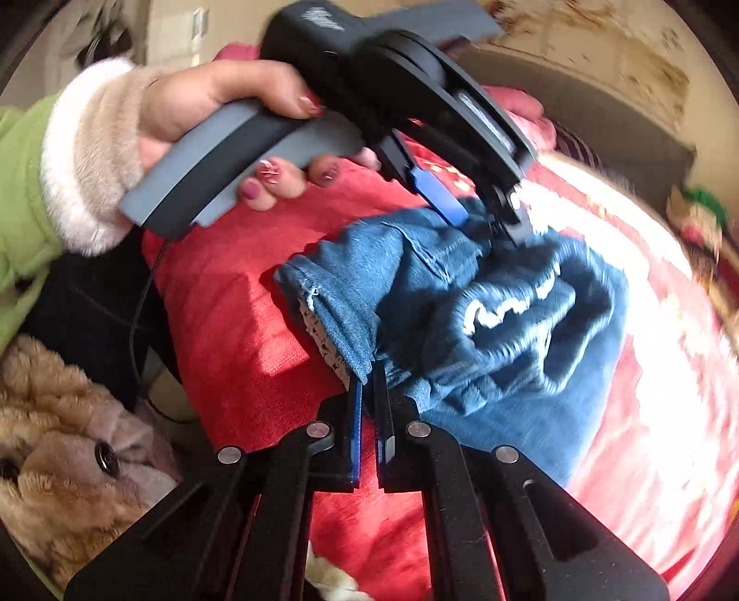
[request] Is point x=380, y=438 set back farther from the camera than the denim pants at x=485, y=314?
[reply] No.
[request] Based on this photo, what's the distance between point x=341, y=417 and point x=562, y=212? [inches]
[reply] 15.9 inches.
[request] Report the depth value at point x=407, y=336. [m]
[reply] 0.126 metres.
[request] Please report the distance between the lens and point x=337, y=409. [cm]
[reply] 9.2 centimetres.
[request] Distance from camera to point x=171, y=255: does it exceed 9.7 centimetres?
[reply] Yes.
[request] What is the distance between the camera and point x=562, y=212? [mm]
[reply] 317 millimetres.
